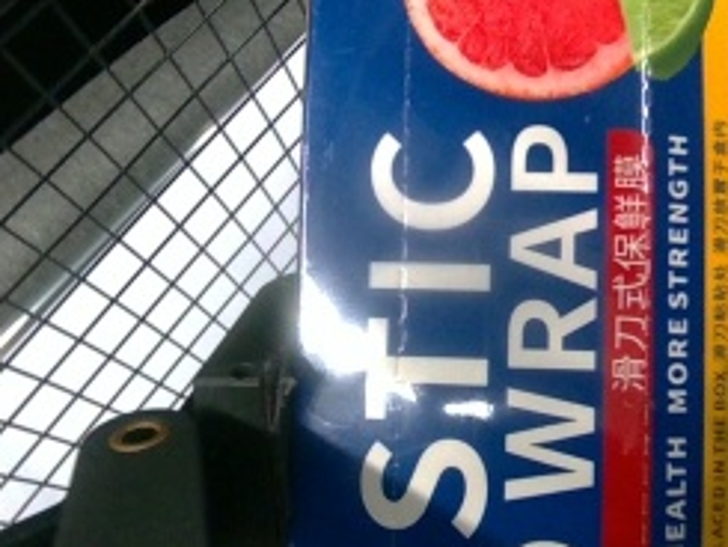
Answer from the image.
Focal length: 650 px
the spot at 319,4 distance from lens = 6.8 cm
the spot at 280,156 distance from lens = 28.8 cm
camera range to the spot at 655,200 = 6.2 cm
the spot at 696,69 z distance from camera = 6.2 cm
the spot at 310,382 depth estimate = 6.6 cm
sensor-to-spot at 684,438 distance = 6.2 cm
